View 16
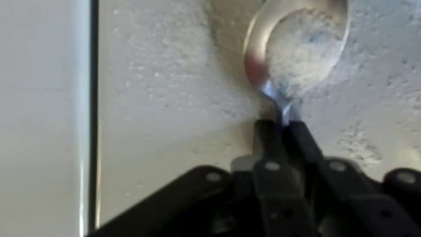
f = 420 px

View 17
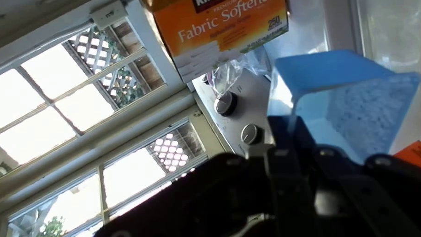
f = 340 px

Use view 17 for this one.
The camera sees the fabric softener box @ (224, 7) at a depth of 44.4 cm.
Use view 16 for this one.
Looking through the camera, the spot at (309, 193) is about 13.6 cm away.
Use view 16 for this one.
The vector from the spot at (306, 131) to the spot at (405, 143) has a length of 5.3 cm.
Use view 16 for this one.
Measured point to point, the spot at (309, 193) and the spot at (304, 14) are 6.2 cm apart.
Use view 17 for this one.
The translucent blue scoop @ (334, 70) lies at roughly 16.2 cm from the camera.
